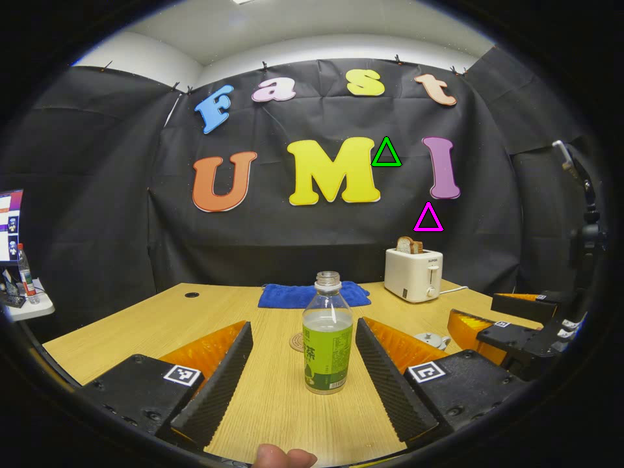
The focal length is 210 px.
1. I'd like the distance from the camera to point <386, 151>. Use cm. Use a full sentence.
Point <386, 151> sits 71.6 cm from the camera.
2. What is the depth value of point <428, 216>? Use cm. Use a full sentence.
From where the picture was taken, point <428, 216> is about 70.9 cm away.
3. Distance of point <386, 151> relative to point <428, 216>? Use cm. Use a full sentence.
From point <428, 216> to point <386, 151> it is 32.3 cm.
